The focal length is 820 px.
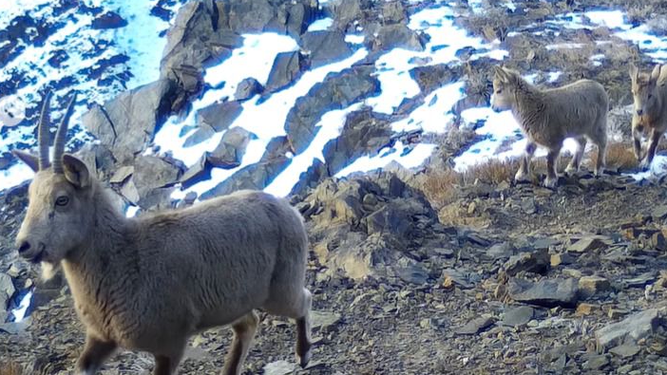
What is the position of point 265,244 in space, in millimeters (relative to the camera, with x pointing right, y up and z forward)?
(-474, -398, 5718)

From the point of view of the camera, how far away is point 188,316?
5209 mm

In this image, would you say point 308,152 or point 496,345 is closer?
point 496,345

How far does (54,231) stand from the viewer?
16.1 ft

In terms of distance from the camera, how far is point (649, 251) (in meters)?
8.30

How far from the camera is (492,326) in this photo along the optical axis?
6.76 meters

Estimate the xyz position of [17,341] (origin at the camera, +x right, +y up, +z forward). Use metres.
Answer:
(-2.85, -1.39, 7.39)

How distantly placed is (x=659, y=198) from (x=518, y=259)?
360 centimetres

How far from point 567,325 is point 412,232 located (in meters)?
2.85

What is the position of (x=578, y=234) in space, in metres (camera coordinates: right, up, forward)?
(2.79, -0.53, 9.34)

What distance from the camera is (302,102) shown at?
20684mm

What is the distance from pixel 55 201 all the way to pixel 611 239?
5991 millimetres

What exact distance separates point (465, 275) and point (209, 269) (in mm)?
3410

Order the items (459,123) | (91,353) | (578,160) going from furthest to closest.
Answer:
(459,123), (578,160), (91,353)

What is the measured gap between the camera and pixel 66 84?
2411cm

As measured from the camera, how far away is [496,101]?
12628 millimetres

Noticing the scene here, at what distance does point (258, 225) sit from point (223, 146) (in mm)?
14518

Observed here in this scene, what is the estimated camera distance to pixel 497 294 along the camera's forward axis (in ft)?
24.3

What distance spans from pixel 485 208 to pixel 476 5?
592 inches

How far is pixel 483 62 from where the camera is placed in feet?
66.8

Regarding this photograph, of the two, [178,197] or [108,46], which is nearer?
[178,197]

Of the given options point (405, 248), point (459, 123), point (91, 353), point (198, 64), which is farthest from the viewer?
point (198, 64)

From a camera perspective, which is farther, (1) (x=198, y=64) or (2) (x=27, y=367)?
(1) (x=198, y=64)
